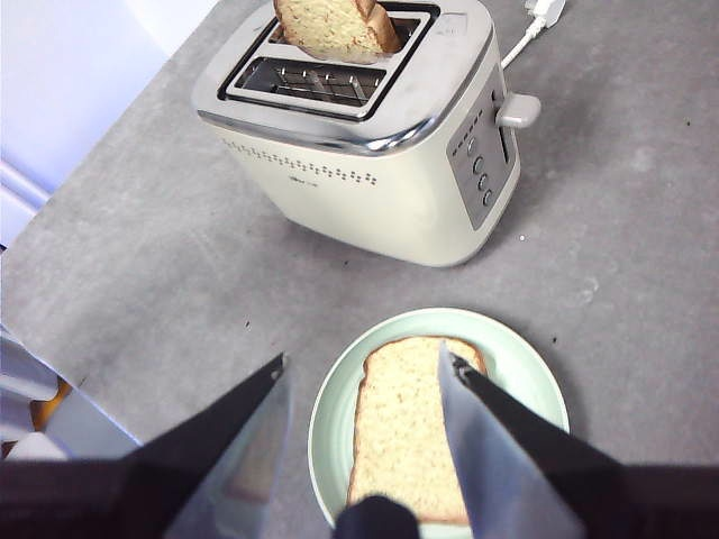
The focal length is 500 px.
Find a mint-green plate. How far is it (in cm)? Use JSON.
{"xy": [518, 370], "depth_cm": 40.3}
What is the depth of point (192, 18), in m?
1.204
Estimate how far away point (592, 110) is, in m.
0.505
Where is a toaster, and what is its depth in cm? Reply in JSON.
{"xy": [388, 154], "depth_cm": 33.4}
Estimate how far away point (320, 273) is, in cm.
52.5
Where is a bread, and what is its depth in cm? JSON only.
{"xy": [345, 30], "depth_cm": 39.4}
